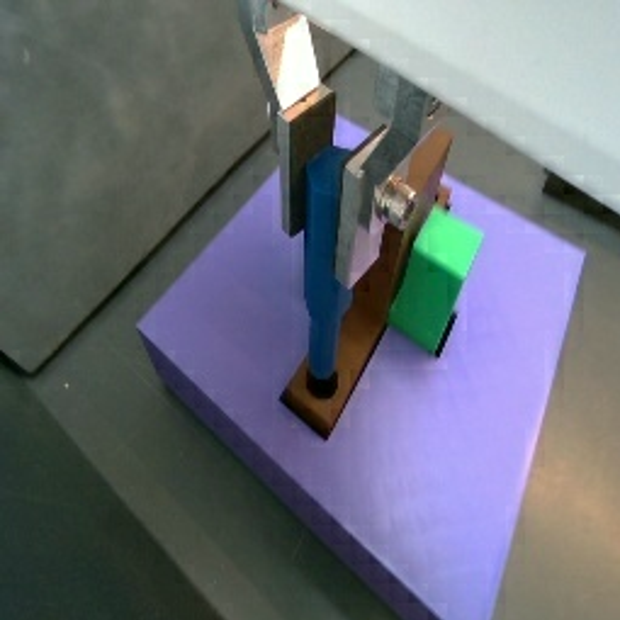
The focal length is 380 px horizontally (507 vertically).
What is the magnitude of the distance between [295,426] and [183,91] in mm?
275

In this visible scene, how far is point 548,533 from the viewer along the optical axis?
243 mm

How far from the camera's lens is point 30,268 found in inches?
10.95

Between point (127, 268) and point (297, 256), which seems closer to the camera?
point (297, 256)

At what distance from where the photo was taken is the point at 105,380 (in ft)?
0.933

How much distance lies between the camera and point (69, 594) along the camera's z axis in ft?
0.470

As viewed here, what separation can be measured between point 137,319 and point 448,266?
0.243m

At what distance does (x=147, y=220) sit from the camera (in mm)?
335

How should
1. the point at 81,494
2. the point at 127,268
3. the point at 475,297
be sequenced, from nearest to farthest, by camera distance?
the point at 81,494, the point at 475,297, the point at 127,268

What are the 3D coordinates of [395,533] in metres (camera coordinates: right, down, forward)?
(0.043, 0.084, 0.190)

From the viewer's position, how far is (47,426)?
0.818 feet

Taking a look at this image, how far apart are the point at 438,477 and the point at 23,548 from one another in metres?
0.190

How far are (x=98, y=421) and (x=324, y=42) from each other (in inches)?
16.35

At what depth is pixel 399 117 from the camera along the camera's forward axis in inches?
3.94

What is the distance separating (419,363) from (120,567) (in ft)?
0.601

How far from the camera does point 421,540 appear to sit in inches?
7.45

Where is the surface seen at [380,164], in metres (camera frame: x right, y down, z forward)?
(0.020, -0.031, 0.107)

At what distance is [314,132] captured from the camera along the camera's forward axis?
0.137m

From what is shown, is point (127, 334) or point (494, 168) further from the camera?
point (494, 168)

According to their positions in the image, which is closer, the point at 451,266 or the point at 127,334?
the point at 451,266

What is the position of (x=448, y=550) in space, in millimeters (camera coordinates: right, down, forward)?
(69, 89, 187)

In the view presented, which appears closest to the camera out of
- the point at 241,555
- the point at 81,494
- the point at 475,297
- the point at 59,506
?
the point at 59,506

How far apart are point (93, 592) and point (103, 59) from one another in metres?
0.304
